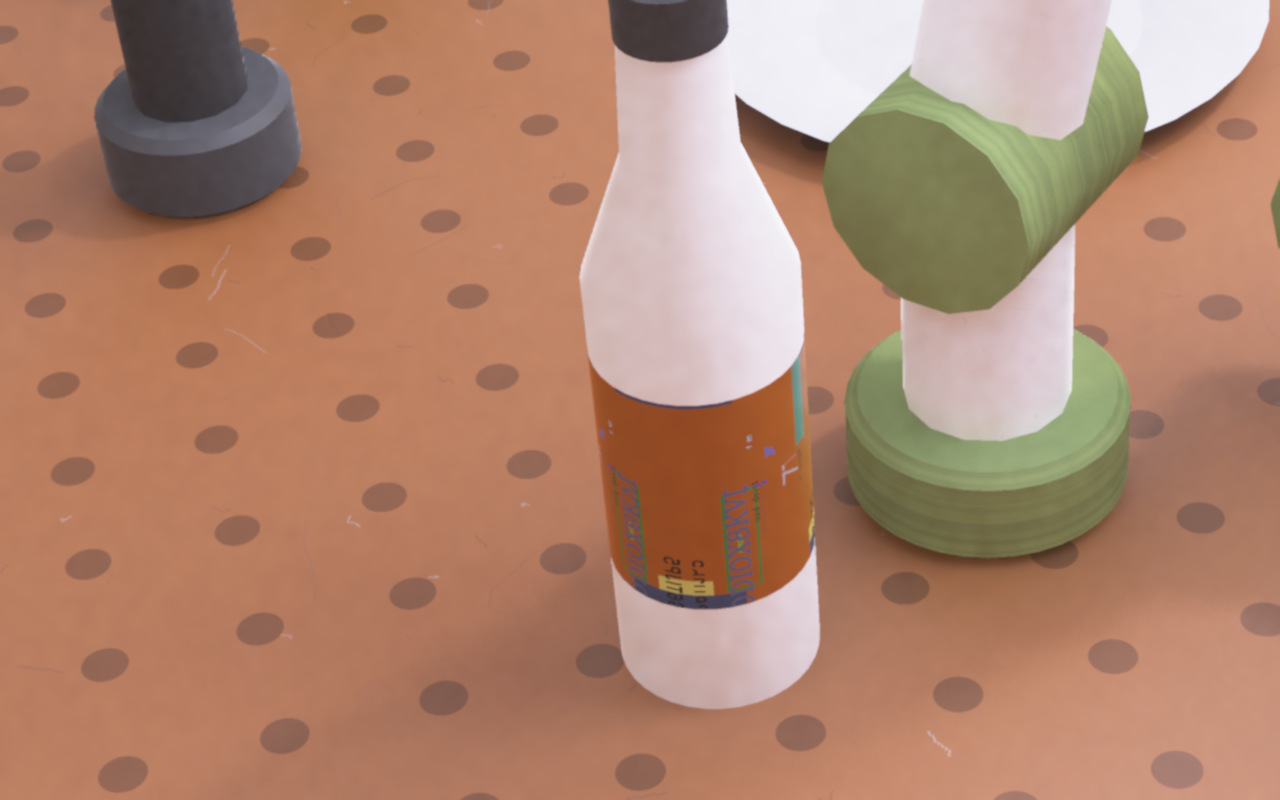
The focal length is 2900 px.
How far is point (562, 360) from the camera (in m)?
0.98
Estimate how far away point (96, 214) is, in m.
1.07
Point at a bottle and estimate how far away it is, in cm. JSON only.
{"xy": [698, 378], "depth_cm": 77.0}
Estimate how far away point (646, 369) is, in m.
0.77
